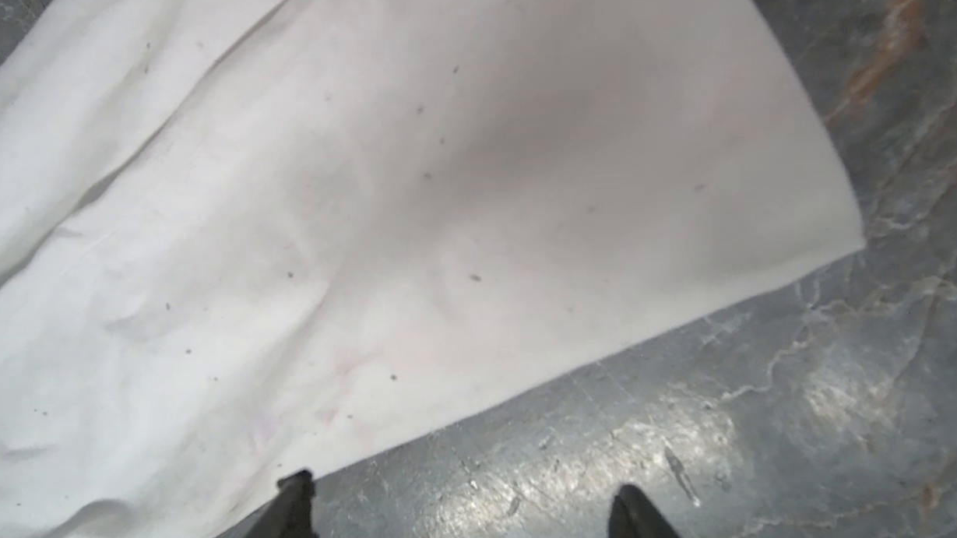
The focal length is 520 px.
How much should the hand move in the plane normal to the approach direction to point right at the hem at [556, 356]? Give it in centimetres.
It's 2.5 centimetres to the right and 2.5 centimetres down.

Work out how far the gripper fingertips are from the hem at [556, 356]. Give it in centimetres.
I'd put it at 7.5 centimetres.

